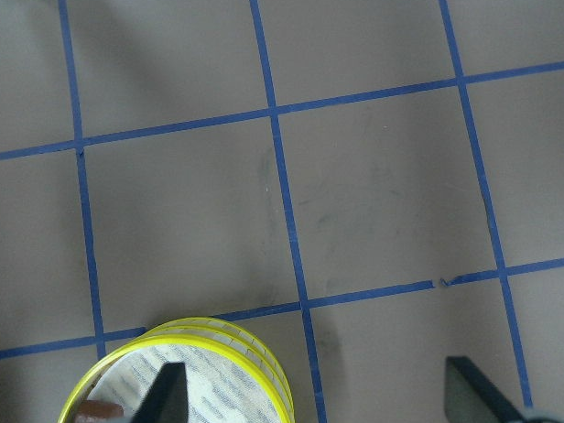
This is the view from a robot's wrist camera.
Need depth of the spot at pixel 491,211 from the camera. In millimetres, please. No need to be exact. Reply in plain English.
It's 507 millimeters away.
Where along the depth axis is the spot at pixel 487,293, counting from the camera? In millimetres, please. No need to be exact. Reply in plain English.
About 497 millimeters from the camera.
what depth is the spot at pixel 517,404 at
In millimetres, please. No need to be exact. Reply in plain English.
Around 484 millimeters.
Range to the spot at pixel 92,262? In millimetres, please. No need to be exact. Reply in plain English.
Depth: 509 millimeters.
Find the distance between the spot at pixel 374,309 and the camera. In millimetres, please. No need to be exact. Reply in plain English.
The camera is 498 millimeters from the spot at pixel 374,309.
So is the spot at pixel 314,407 further from the camera than 200 millimeters, would you say?
yes
From this vantage point, how far off is the spot at pixel 274,352? In millimetres, please. No need to be exact. Reply in plain English.
Approximately 495 millimeters.
